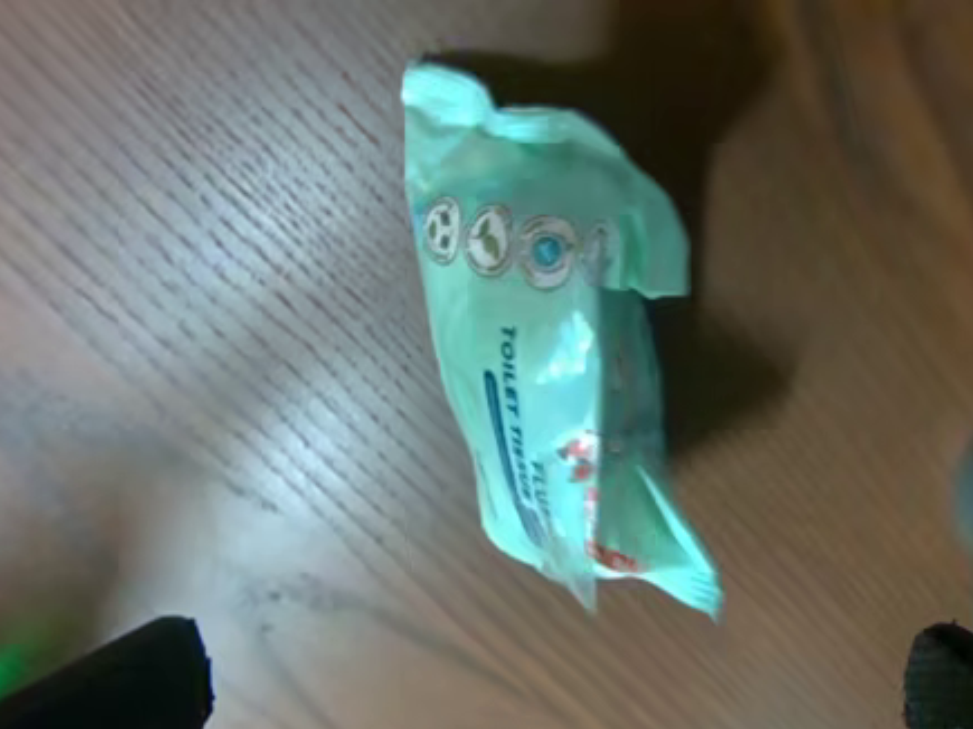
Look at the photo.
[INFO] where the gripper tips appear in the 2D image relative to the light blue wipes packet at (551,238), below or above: below
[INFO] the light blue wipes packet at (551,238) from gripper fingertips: 3 inches
